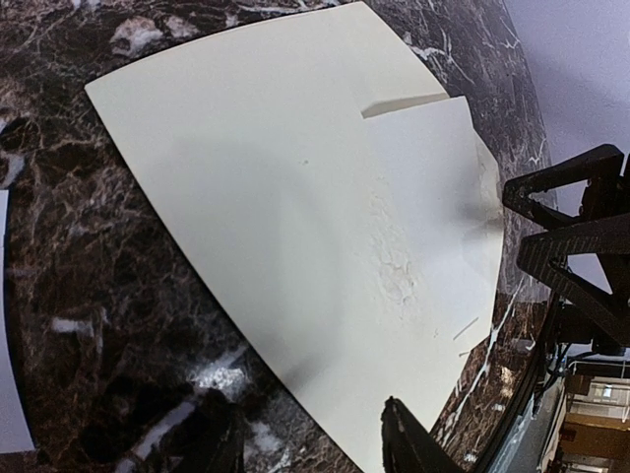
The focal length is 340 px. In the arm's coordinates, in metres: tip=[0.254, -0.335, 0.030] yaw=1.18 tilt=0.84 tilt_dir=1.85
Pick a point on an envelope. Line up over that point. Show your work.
Envelope: at (254, 132)
Spot straight below the gripper: (279, 399)
Error right in the image ≈ -0.010 m
Error up in the image ≈ 0.089 m
Image right, in the arm's axes = (cos(yaw), sin(yaw)) = (cos(1.18), sin(1.18)) = (0.381, 0.925)
Image up, in the arm's axes = (-sin(yaw), cos(yaw)) = (-0.925, 0.381)
Move = error right × image right + error up × image up = -0.010 × (0.381, 0.925) + 0.089 × (-0.925, 0.381) = (-0.086, 0.025) m
Target = tip + move = (0.254, -0.335) + (-0.086, 0.025) = (0.168, -0.310) m
Length of the move = √((-0.086)² + 0.025²) = 0.090 m
Lined up before moving (within 0.02 m)? 0.090 ≥ 0.02, so no
